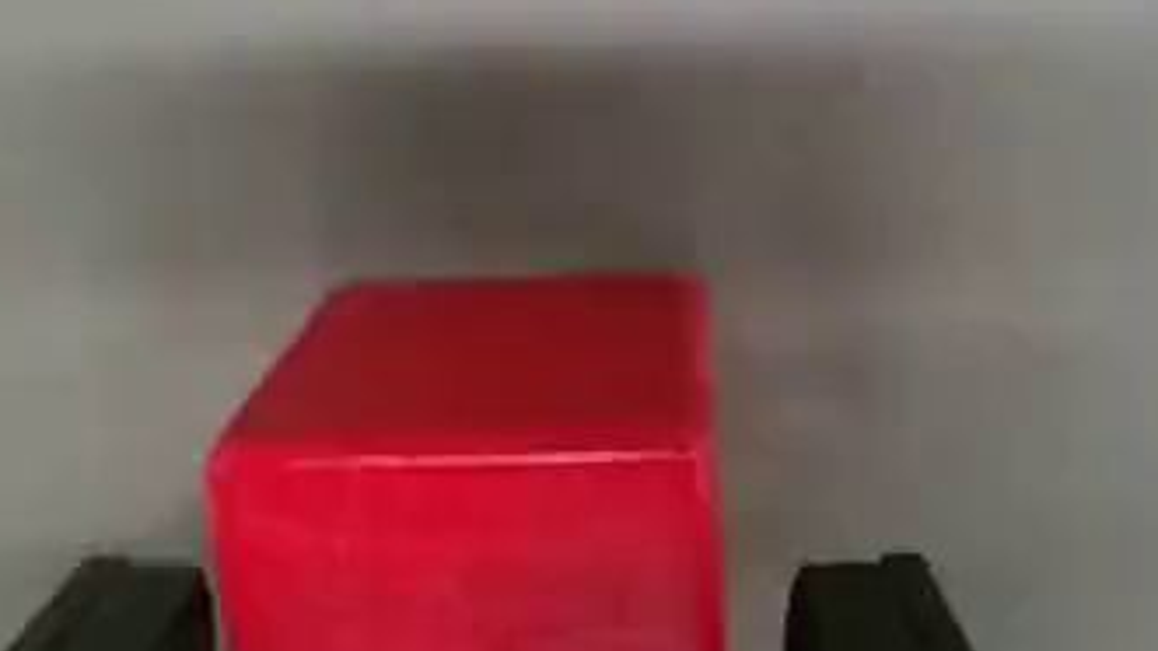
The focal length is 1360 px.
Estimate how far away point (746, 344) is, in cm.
17.4
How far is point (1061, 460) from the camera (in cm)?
17.5
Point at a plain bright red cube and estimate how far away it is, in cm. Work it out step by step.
Location: (463, 495)
Opposite edges: (222, 591), (719, 571)
Apparent span = sqrt((719 - 222)^2 + (591 - 571)^2) = 497 px
Physical span ≈ 4.6 cm
Distance = focal length * physical span / apparent span = 1360 * 4.6 / 497 = 12.6 cm
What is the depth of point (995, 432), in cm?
17.5
